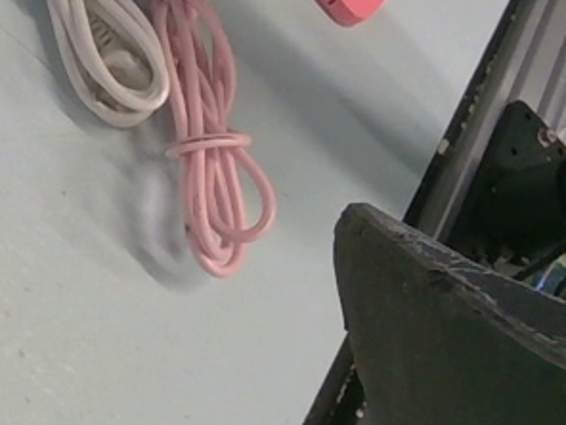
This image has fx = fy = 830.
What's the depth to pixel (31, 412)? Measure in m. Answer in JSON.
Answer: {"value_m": 0.400}
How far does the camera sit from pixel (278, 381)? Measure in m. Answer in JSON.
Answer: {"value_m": 0.499}
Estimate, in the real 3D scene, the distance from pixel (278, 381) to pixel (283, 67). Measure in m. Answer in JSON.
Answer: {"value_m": 0.201}
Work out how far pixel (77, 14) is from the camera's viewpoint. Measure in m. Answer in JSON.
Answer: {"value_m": 0.433}
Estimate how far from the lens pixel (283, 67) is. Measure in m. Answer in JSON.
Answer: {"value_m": 0.556}
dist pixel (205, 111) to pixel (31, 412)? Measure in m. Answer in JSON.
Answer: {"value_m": 0.186}
